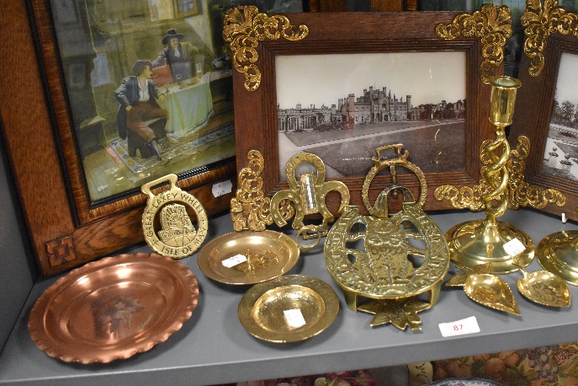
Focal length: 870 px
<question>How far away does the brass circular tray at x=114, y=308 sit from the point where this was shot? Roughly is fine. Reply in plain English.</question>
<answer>The camera is separated from the brass circular tray at x=114, y=308 by 84 cm.</answer>
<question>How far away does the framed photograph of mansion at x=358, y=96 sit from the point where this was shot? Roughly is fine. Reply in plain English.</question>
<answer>The camera is separated from the framed photograph of mansion at x=358, y=96 by 93 cm.</answer>
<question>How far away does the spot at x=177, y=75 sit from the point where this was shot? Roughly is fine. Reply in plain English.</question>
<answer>The camera is separated from the spot at x=177, y=75 by 90 cm.</answer>
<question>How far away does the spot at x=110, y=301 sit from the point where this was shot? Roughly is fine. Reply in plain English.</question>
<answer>The camera is separated from the spot at x=110, y=301 by 85 cm.</answer>
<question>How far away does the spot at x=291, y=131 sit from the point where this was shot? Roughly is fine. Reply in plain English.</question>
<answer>The camera is separated from the spot at x=291, y=131 by 93 cm.</answer>
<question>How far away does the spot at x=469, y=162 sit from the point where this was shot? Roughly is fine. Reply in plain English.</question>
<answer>The camera is separated from the spot at x=469, y=162 by 95 cm.</answer>
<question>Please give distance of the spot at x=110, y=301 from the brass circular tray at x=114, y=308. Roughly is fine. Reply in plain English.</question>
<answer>Measured point to point, the spot at x=110, y=301 and the brass circular tray at x=114, y=308 are 1 cm apart.</answer>
